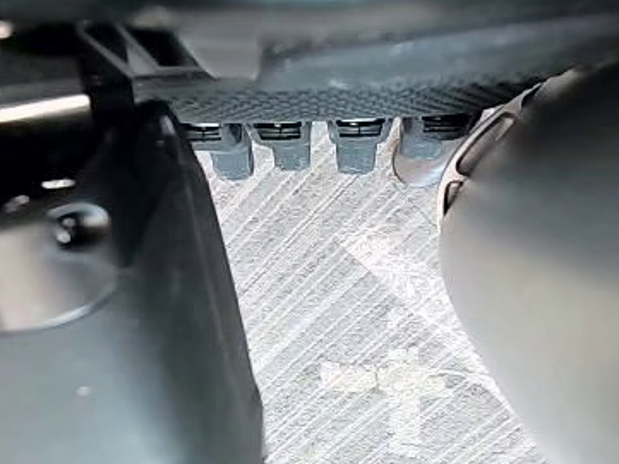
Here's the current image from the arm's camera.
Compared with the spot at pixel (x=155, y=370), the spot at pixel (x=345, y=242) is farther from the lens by 58.9cm.
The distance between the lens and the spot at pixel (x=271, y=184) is 64.5cm.
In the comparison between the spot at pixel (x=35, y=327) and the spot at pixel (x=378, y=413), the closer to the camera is the spot at pixel (x=35, y=327).
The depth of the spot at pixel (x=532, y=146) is 12.7cm.
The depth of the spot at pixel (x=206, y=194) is 7.2cm.
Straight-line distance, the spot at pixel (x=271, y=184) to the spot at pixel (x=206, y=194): 57.6cm.
